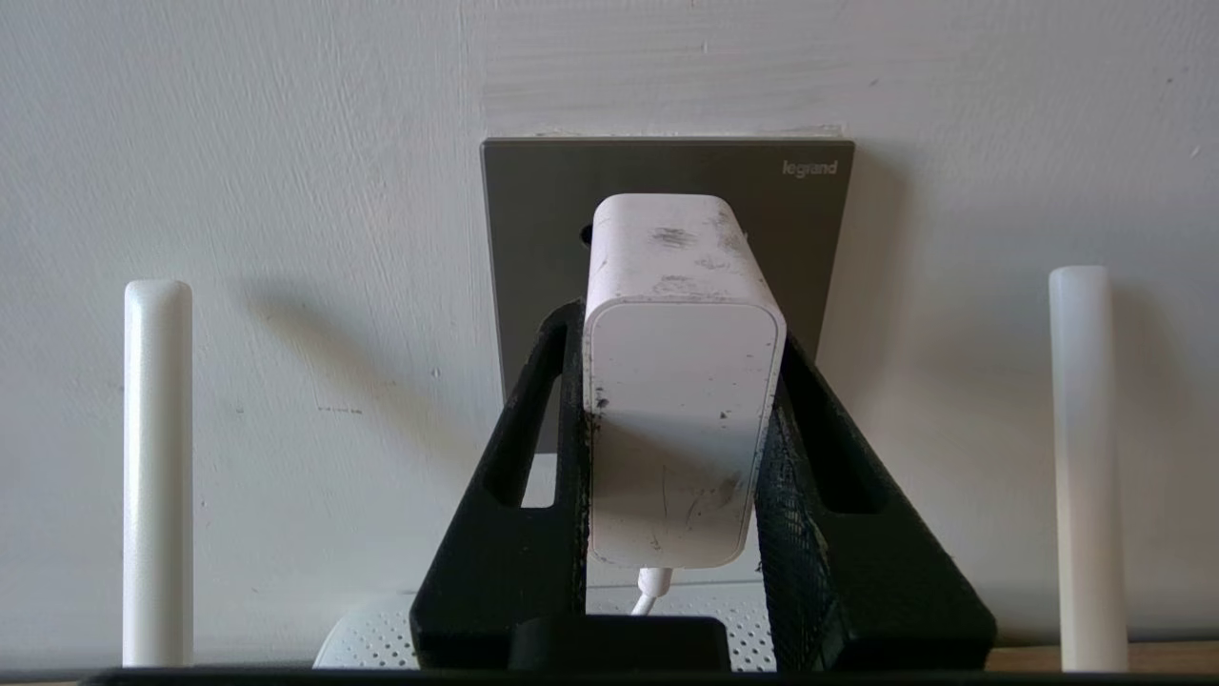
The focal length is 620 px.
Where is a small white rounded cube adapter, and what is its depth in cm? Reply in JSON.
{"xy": [678, 381], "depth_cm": 9.7}
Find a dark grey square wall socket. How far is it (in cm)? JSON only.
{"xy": [819, 220], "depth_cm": 15.1}
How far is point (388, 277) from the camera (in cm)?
16.6
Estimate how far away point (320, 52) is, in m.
0.14
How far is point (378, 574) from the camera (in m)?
0.21
